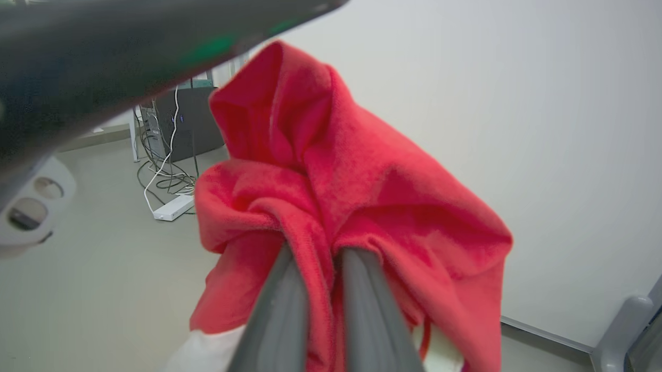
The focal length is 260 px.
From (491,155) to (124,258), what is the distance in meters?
1.153

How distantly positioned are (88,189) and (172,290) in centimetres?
107.3

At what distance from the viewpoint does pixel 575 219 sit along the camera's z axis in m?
0.484

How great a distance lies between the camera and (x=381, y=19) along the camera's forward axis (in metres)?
0.535

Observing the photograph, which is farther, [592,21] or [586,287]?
[586,287]

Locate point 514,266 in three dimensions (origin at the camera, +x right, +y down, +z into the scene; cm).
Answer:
(40.5, 17.9, 57.2)

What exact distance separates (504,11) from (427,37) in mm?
130

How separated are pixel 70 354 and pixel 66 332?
8.0 cm

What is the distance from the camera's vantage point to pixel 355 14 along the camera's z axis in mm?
557

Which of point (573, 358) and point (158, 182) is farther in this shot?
point (158, 182)

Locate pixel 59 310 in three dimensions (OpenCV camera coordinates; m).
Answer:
(-0.770, 0.353, 0.690)

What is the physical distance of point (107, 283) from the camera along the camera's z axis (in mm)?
785

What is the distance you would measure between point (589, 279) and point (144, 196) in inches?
66.23

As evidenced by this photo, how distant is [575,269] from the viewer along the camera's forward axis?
1.677ft

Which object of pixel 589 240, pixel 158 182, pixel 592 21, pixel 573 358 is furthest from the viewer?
pixel 158 182

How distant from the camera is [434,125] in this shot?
557 millimetres

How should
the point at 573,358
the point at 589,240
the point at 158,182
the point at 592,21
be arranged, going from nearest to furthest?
the point at 592,21, the point at 589,240, the point at 573,358, the point at 158,182

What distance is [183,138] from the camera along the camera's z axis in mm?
1755

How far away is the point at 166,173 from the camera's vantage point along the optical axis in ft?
5.087

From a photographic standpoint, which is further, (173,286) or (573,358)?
(173,286)

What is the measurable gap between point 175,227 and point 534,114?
121.7 centimetres

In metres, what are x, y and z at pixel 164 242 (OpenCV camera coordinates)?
(-0.633, 0.215, 0.976)

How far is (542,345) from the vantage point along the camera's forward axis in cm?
64.5
